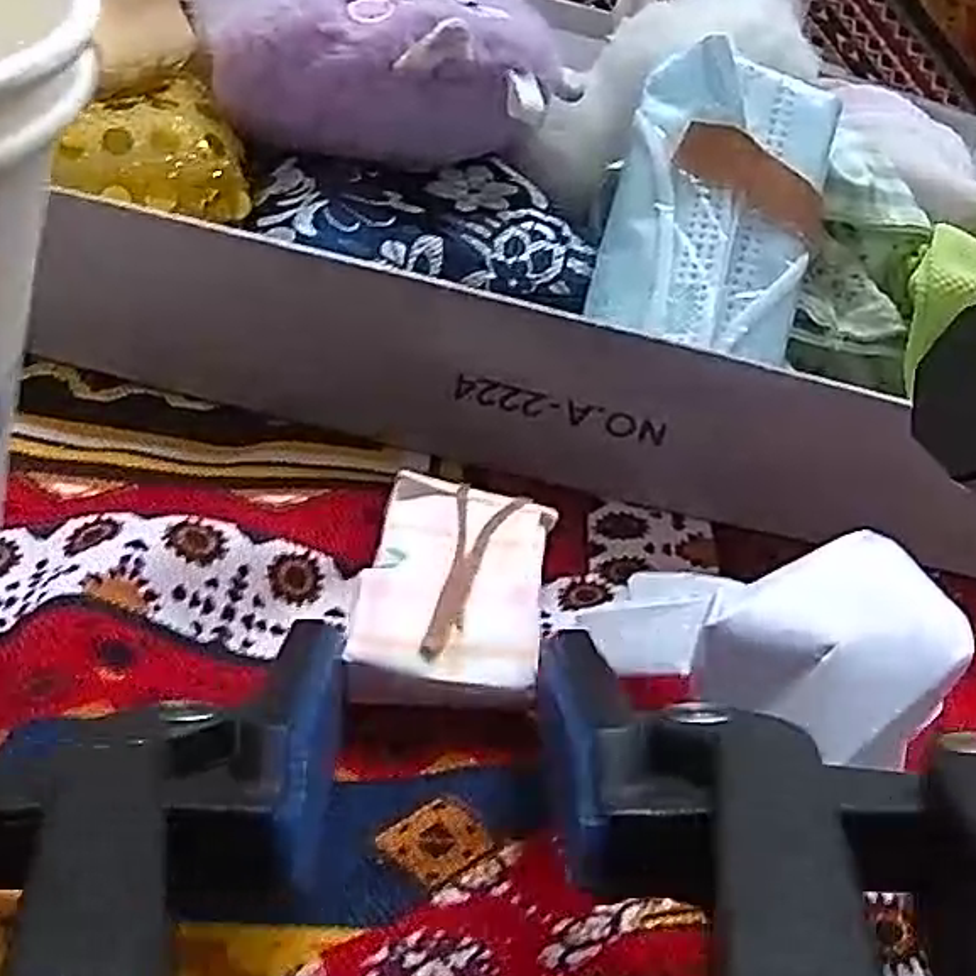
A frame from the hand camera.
Would a coin placed midway between the crumpled white tissue and the small folded cloth packet at pixel (459, 591) be on the left of the small folded cloth packet at pixel (459, 591) in the photo?
=> no
Would the crumpled white tissue be left of centre in a horizontally flipped copy of this image?
=> yes
